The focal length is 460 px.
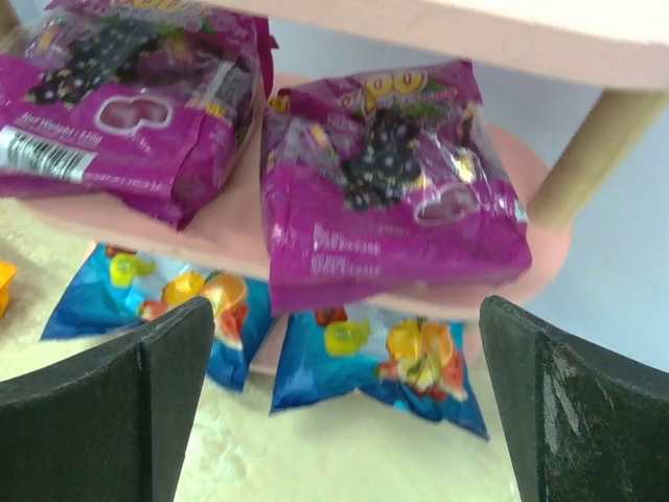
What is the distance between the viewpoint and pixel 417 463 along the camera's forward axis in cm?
38.9

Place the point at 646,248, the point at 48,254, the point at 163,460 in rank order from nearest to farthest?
the point at 163,460
the point at 646,248
the point at 48,254

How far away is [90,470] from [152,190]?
0.168 metres

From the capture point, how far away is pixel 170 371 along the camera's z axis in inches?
4.51

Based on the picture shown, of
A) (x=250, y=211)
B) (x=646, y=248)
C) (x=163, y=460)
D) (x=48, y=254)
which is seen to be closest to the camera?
(x=163, y=460)

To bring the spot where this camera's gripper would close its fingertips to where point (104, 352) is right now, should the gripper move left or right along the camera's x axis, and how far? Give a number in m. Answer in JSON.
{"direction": "left", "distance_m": 0.052}

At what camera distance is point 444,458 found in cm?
39.3

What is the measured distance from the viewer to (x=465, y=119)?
0.254 metres

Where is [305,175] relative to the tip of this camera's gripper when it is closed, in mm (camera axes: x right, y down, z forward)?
(-18, -56, 83)

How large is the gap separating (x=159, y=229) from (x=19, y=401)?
0.214 m

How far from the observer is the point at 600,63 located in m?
0.130

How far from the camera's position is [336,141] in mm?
266

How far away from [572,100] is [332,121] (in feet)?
0.672

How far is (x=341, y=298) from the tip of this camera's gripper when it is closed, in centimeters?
8.2

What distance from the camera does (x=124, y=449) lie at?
0.302 ft

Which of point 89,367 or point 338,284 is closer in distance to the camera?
point 89,367

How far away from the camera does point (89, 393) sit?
80mm

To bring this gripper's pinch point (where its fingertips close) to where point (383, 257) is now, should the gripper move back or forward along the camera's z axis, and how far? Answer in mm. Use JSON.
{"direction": "forward", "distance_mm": 64}

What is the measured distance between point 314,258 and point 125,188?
102 mm

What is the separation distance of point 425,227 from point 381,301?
0.060 metres

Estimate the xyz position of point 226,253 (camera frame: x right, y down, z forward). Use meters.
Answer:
(-0.063, 0.002, 0.266)

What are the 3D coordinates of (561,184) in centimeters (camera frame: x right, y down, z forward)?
(13.7, -4.0, 26.8)

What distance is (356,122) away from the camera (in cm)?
27.5

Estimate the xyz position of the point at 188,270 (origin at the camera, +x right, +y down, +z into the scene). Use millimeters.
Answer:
(-126, 17, 397)

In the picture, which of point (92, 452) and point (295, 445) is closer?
point (92, 452)

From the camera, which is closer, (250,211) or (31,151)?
(31,151)

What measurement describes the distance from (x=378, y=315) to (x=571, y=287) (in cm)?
20.7
